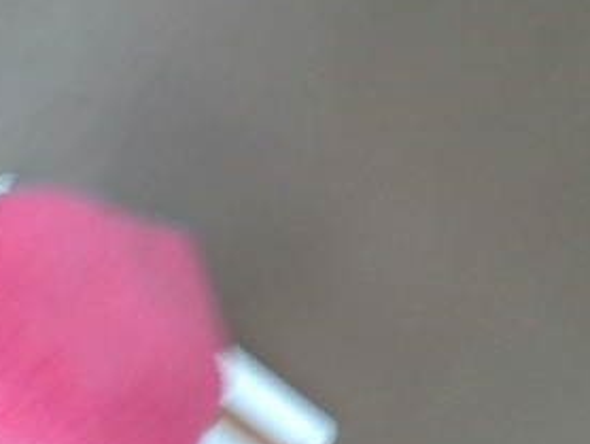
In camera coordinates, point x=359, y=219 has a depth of 491 mm.
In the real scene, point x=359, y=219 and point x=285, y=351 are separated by 88 mm, point to point.
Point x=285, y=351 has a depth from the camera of 475 mm.
